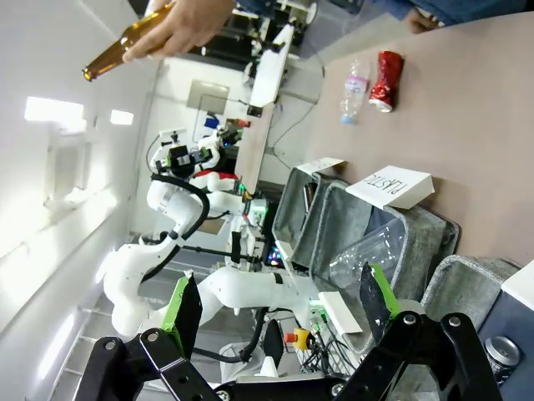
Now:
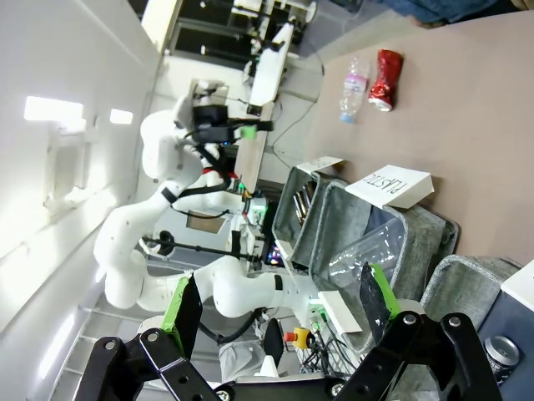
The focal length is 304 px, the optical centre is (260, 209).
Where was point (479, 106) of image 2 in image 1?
[479, 107]
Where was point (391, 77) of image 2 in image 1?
[392, 78]
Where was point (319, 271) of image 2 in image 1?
[319, 271]
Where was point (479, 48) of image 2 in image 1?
[479, 49]
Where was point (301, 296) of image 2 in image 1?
[301, 298]
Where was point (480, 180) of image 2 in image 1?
[480, 181]
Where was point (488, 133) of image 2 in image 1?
[488, 134]
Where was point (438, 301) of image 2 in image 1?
[439, 301]
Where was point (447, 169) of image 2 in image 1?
[447, 170]
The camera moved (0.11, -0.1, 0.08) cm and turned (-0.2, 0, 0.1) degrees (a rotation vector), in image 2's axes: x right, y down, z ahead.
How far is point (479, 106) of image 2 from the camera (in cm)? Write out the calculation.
Same point in image 1: (479, 107)
Lens distortion: too large to triangulate
Depth by eye: about 30.5 cm
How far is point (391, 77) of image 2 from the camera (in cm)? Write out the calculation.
Same point in image 1: (392, 78)
Lens distortion: too large to triangulate
Depth by eye: about 52.2 cm
